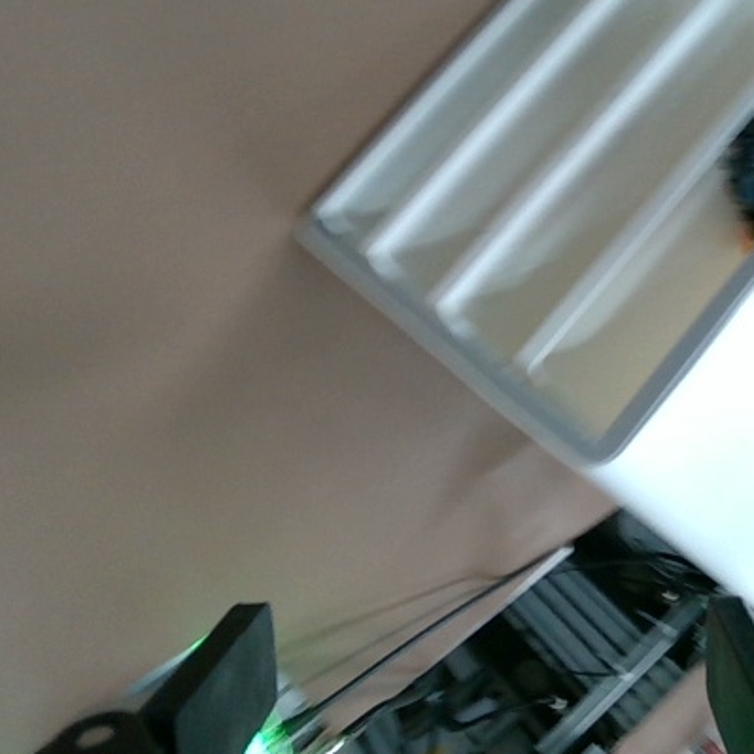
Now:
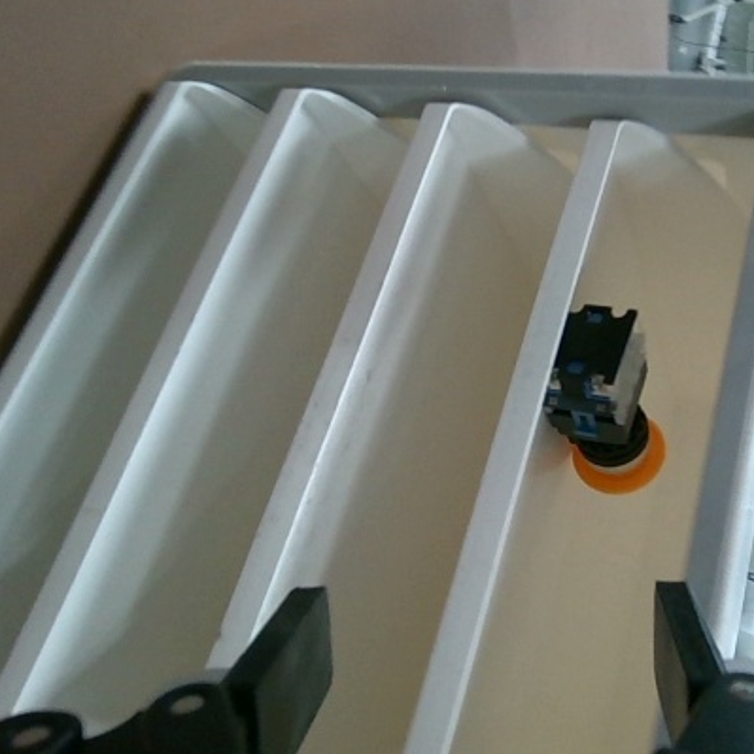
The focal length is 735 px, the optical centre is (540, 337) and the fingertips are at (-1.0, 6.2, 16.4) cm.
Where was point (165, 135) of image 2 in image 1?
out of view
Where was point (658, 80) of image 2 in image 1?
out of view
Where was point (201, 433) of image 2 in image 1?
[513, 146]
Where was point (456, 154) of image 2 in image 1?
[738, 1]
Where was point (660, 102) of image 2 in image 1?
out of view
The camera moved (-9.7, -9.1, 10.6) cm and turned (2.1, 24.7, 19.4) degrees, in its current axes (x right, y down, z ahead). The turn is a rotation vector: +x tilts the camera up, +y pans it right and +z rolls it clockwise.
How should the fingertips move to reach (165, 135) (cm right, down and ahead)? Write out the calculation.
In image 1: out of view, so can't triangulate
Estimated depth: about 32.2 cm
Right of the camera: about -16.6 cm
Down from the camera: about -8.9 cm
From the fingertips = (right, down, depth) - fingertips = (-16.6, -8.9, 32.2) - (-1.0, 6.2, 16.4) = (-15.6, -15.1, 15.8) cm
Would closing now pinch that exact spot? no
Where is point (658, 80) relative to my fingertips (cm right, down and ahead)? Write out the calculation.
In image 1: out of view, so can't triangulate
Estimated depth: about 26.7 cm
Right of the camera = (x - centre x) * depth / focal length = (658 - 540) * 26.7 / 735 = 4.3 cm
Down from the camera = (y - centre y) * depth / focal length = (80 - 337) * 26.7 / 735 = -9.3 cm
From the fingertips = (right, down, depth) - fingertips = (4.3, -9.3, 26.7) - (-1.0, 6.2, 16.4) = (5.3, -15.5, 10.3) cm
Would closing now pinch that exact spot? no
